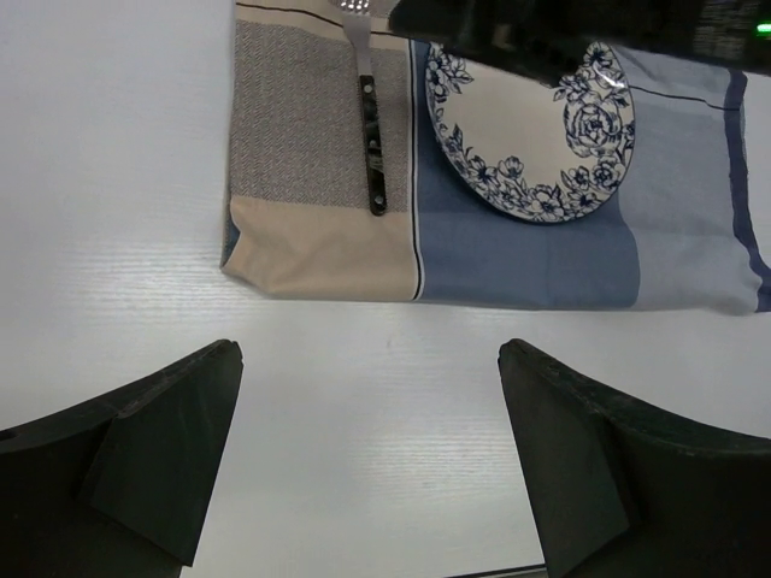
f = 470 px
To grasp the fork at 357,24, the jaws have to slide left.
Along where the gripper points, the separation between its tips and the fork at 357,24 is 0.34 m.
